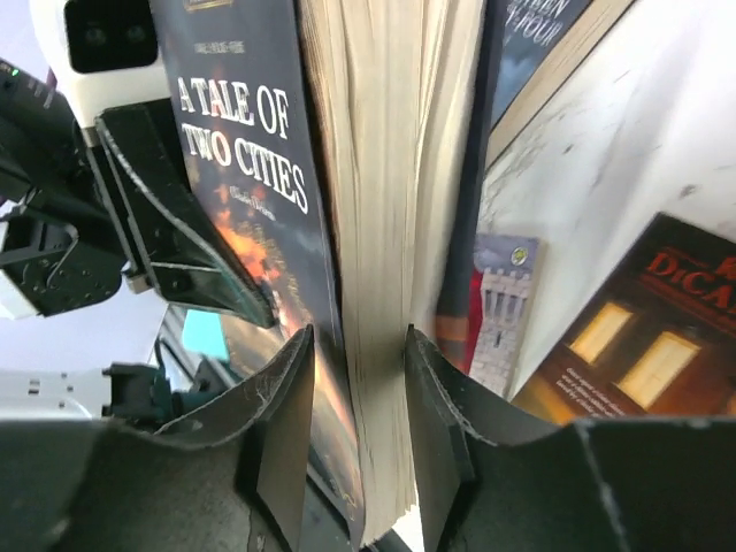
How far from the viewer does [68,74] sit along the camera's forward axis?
201mm

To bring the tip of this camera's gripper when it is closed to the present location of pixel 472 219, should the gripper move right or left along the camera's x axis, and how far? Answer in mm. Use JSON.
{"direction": "right", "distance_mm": 37}

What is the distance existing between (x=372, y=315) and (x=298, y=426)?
4.4cm

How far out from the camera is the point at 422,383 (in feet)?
0.35

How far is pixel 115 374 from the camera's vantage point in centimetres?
47.9

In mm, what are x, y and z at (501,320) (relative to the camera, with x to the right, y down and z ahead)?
(96, 30, 316)

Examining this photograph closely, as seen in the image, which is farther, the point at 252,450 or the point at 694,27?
the point at 694,27

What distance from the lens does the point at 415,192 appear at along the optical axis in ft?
0.43

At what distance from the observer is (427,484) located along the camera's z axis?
10.2 centimetres

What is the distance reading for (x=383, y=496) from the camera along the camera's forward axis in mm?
178

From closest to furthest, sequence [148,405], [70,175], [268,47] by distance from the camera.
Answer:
[268,47]
[70,175]
[148,405]

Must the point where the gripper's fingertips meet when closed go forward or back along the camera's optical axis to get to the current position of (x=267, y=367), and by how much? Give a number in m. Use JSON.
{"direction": "back", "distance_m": 0.039}

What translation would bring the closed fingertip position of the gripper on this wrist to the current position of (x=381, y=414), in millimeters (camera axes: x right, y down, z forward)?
(7, 29, 12)

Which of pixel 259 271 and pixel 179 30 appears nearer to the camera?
pixel 179 30

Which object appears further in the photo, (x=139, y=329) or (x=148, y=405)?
(x=139, y=329)

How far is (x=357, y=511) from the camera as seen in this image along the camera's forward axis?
18.4cm

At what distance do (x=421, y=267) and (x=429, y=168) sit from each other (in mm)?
33

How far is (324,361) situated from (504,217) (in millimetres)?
232

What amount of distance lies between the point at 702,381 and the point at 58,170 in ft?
1.20

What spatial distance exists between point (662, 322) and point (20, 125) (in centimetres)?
36.7

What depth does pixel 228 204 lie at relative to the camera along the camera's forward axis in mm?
190

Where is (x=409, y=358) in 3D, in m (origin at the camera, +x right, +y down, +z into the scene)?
(0.013, 0.024, 0.136)

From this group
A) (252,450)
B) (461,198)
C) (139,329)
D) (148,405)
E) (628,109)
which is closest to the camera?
(252,450)

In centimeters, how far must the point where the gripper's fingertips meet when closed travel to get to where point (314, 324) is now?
2.0

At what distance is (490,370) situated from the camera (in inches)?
12.40

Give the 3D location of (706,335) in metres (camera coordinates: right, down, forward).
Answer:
(0.169, 0.029, 0.220)

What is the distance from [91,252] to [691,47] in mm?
404
